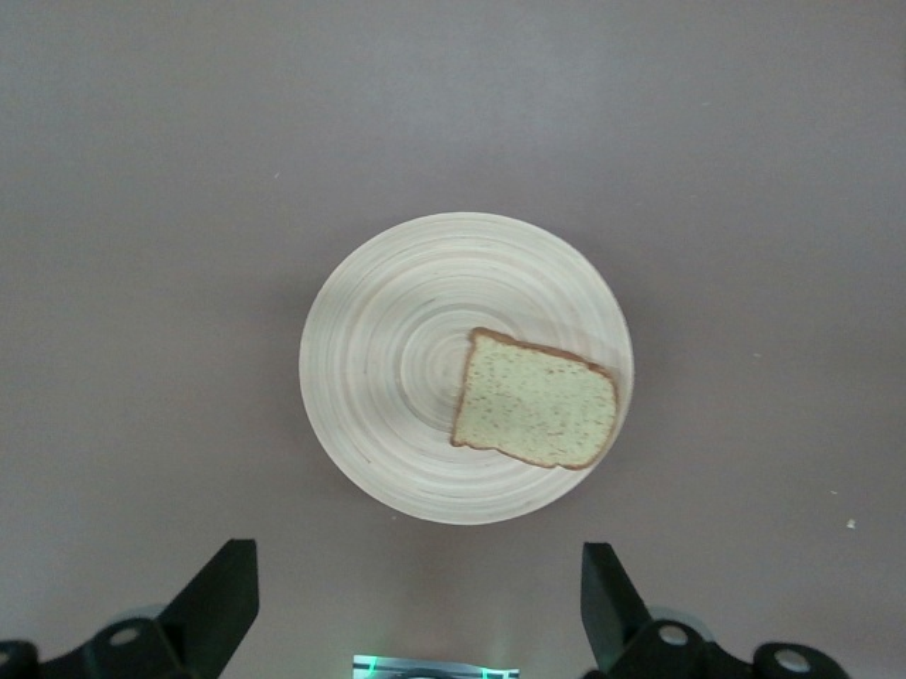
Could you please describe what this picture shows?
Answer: A slice of bread rests on a round, pale plate with concentric rings on a plain grey surface, with black gripper fingers visible at the bottom edge.
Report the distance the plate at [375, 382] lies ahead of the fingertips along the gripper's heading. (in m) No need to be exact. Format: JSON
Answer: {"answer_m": 0.35}
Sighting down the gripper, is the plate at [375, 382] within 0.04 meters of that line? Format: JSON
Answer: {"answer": false}
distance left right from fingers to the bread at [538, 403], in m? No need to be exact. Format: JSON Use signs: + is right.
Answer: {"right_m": 0.08}
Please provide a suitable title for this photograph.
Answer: Overhead View Toward a Gripper's Workspace
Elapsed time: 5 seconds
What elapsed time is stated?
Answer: 5 seconds
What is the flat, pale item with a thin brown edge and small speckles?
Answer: It is a slice of bread.
